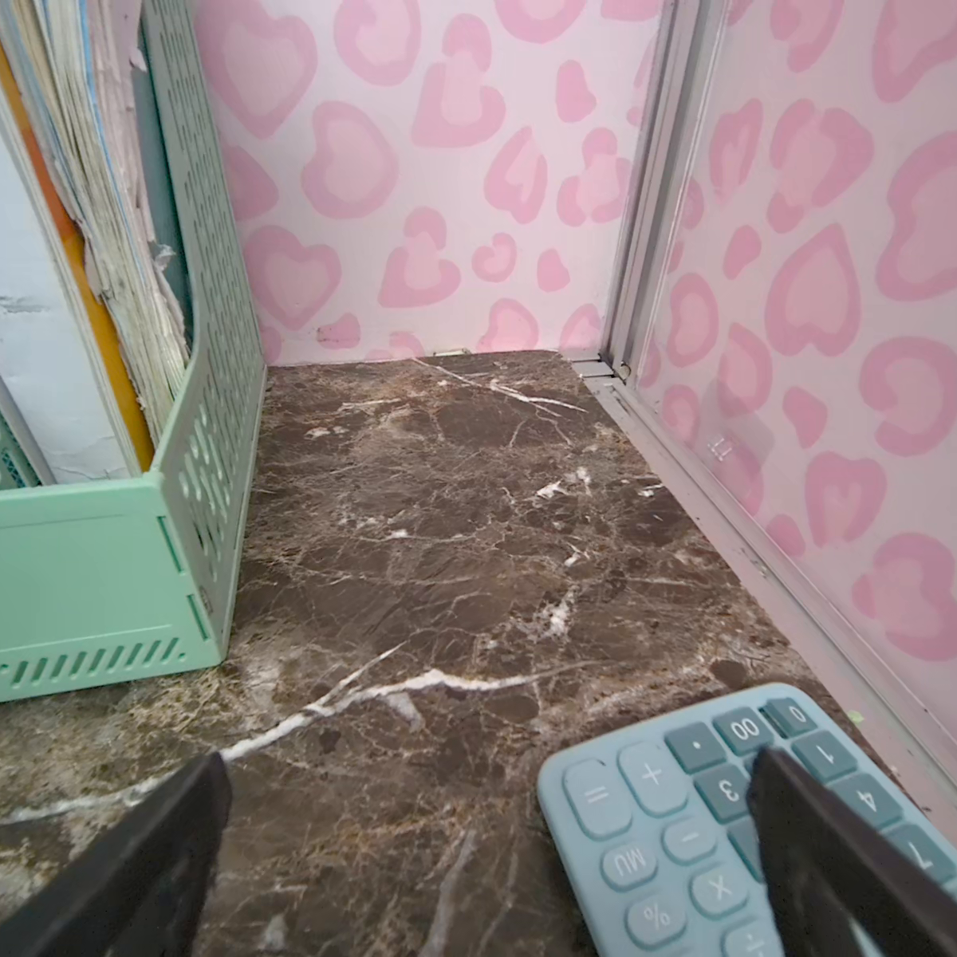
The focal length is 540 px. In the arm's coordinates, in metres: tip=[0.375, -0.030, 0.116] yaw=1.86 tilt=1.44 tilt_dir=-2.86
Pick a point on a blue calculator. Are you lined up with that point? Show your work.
Blue calculator: pixel (642, 795)
Spot straight below the gripper: below the picture
Gap right in the picture ≈ 0.056 m
Gap up in the picture ≈ 0.045 m
Picture right, in the arm's axes = (cos(yaw), sin(yaw)) = (cos(1.86), sin(1.86)) = (-0.285, 0.958)
Picture up, in the arm's axes = (-sin(yaw), cos(yaw)) = (-0.958, -0.285)
Move = gap right · picture right + gap up · picture up = 0.056 · (-0.285, 0.958) + 0.045 · (-0.958, -0.285) = (-0.059, 0.041) m
Target = tip + move = (0.375, -0.030) + (-0.059, 0.041) = (0.316, 0.011) m
Distance to move = √((-0.059)² + 0.041²) = 0.072 m
Lined up (within 0.02 m)? 0.072 ≥ 0.02, so no
